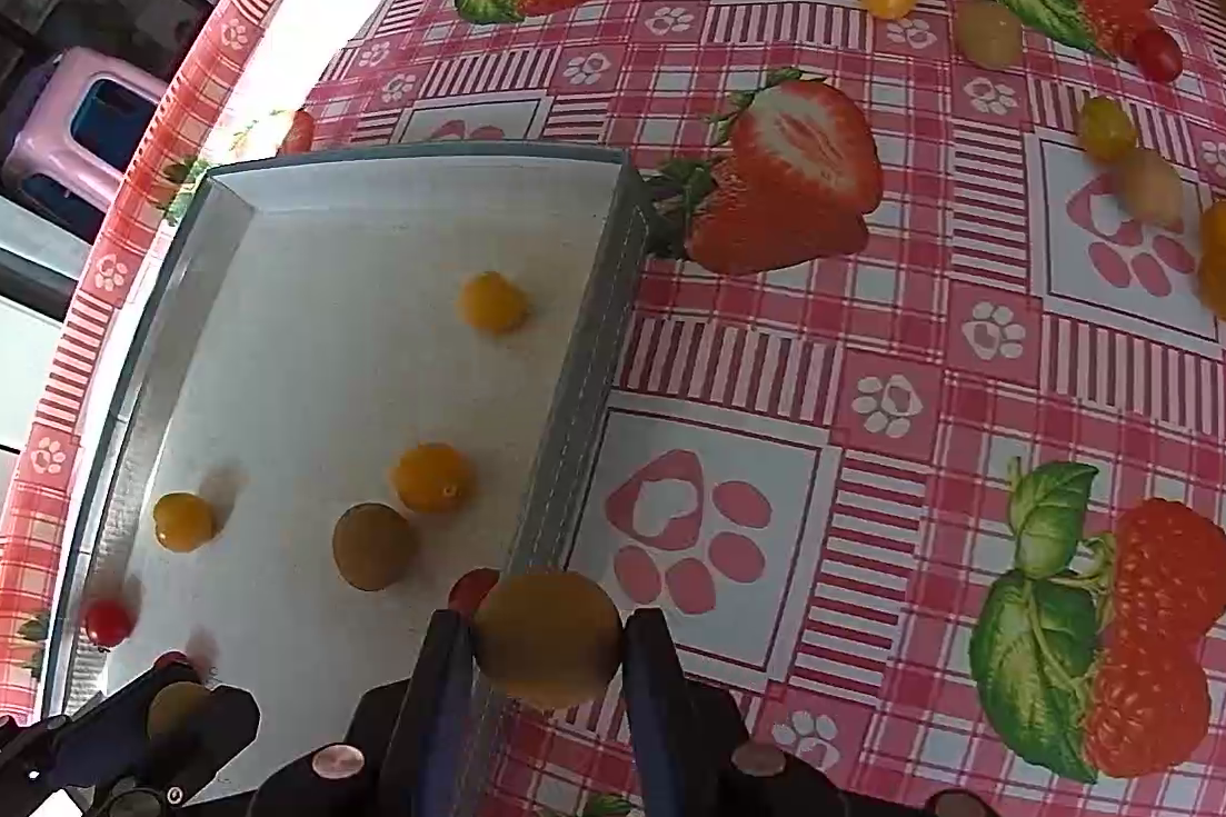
How much distance separates the camera from the orange fruit at (434, 477)?
[a] 29 centimeters
[b] 63 centimeters
[c] 43 centimeters
[d] 20 centimeters
d
Does a 1 centimeter opening suffice to grasp the orange fruit at (434, 477) across its width?
[a] Yes
[b] No
b
